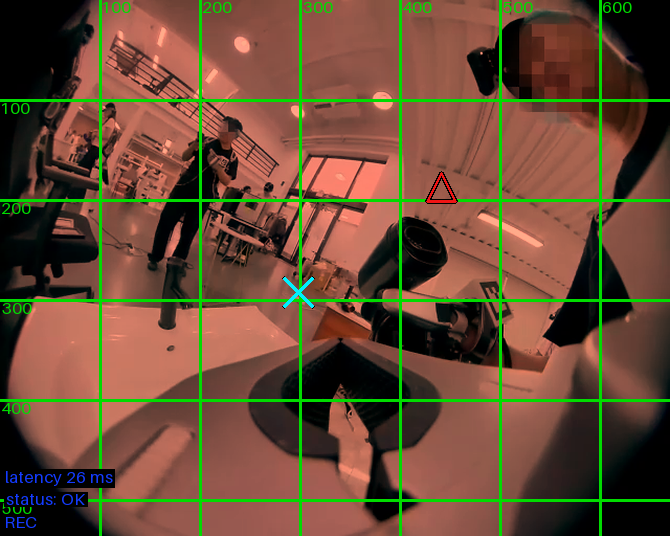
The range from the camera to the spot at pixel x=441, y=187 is 2.1 m.
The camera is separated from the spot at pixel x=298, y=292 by 2.8 m.
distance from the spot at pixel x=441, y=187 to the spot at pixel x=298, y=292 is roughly 3.0 m
